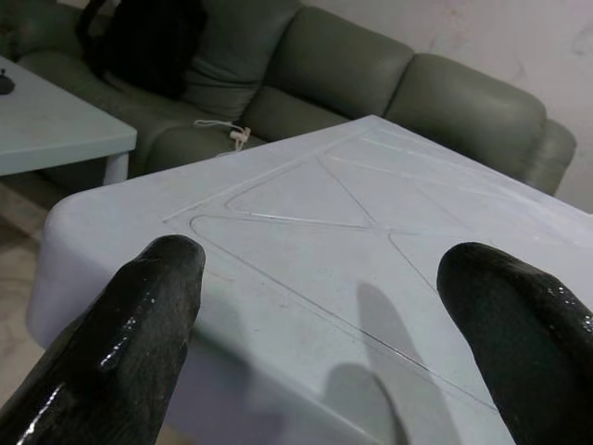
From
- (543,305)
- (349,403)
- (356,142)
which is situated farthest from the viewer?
(356,142)

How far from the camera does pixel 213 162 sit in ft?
0.741

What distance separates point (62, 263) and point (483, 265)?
0.415 ft

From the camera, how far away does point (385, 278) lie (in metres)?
0.182

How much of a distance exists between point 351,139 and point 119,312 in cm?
42.7

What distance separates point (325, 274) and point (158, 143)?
99.0cm

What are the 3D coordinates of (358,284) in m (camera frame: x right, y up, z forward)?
(0.025, -0.027, 0.166)

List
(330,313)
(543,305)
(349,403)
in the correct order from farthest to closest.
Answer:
1. (330,313)
2. (349,403)
3. (543,305)

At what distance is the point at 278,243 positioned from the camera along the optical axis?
172 mm

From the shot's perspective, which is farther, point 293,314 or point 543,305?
point 293,314

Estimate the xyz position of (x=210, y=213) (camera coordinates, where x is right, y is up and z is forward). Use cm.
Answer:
(-4.1, 0.4, 17.1)

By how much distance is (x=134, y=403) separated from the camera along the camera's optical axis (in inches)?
2.52

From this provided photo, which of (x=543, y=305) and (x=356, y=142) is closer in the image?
(x=543, y=305)

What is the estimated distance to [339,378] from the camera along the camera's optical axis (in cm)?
11.4

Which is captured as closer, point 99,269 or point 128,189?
point 99,269

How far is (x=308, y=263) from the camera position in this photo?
0.166 m

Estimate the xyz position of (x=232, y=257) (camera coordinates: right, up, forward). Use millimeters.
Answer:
(-27, -14, 148)

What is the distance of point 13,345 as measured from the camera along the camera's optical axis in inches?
33.02

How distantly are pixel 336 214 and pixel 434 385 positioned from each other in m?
0.122

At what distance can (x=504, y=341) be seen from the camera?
0.254 ft

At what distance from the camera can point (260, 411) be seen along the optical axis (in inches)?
4.31

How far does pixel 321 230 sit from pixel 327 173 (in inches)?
3.99
